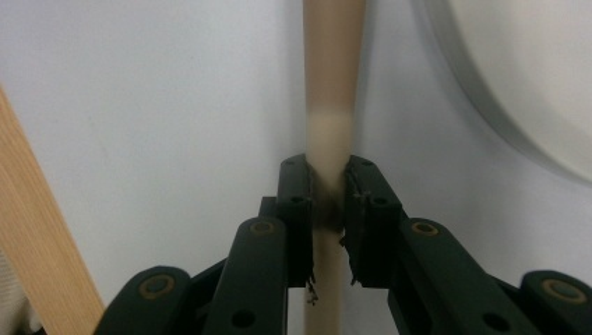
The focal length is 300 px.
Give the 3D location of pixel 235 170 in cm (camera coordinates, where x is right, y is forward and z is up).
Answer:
(-2.3, 11.5, -0.1)

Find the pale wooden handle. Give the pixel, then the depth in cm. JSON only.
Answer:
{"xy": [333, 77], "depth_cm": 7.5}

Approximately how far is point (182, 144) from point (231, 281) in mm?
71

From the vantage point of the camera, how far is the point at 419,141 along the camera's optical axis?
11.3 cm

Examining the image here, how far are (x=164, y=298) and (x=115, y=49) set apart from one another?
0.295ft

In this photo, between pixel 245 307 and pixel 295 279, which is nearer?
pixel 245 307

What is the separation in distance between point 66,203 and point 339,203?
106 millimetres

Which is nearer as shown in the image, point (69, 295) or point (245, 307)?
point (245, 307)

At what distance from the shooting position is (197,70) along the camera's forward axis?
106 mm

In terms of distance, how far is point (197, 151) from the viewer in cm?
11.3

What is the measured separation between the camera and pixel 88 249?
122 mm

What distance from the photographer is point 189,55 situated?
4.14 inches

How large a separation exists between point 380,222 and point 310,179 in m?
0.02

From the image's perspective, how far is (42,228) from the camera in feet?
0.45

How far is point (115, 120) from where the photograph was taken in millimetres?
110

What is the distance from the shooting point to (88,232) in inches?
4.74

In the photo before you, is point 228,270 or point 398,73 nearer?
point 228,270

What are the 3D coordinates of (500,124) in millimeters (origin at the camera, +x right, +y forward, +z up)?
(72, 106, 15)
